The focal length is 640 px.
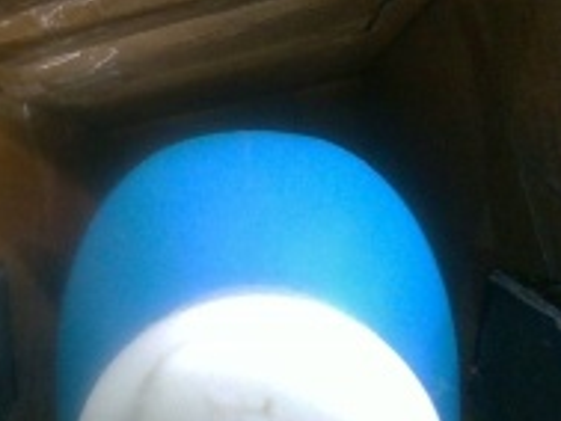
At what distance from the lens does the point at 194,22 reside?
5.06 inches

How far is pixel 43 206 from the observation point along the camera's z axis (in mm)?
135

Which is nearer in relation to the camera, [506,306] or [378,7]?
[506,306]

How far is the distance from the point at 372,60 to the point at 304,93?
0.099ft

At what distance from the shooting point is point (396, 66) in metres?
0.177

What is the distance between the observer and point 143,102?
0.185 meters

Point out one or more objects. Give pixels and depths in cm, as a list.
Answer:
- blue-and-white bottle (262,392): 6.1 cm

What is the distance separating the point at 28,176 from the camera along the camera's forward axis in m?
0.134

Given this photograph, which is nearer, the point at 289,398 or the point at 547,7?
the point at 289,398

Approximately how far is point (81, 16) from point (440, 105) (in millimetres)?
79

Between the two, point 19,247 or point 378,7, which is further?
point 378,7

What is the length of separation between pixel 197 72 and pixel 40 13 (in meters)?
0.067

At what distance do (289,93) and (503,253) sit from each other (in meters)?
0.113

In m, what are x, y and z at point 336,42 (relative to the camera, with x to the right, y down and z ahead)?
(0.013, -0.042, 0.170)

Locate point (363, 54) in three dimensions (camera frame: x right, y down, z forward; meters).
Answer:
(0.022, -0.043, 0.188)

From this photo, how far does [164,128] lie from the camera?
21.9cm

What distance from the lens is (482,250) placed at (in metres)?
0.124

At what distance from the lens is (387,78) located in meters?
0.187
